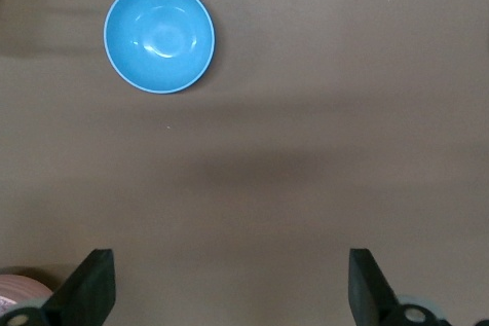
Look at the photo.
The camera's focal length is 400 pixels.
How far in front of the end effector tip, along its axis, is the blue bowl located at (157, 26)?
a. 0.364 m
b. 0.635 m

a

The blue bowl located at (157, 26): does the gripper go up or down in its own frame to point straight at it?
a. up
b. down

a

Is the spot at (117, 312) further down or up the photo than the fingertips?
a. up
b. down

b

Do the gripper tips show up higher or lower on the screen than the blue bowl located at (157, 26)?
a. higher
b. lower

b

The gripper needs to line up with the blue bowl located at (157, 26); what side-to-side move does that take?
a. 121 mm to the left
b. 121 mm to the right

a

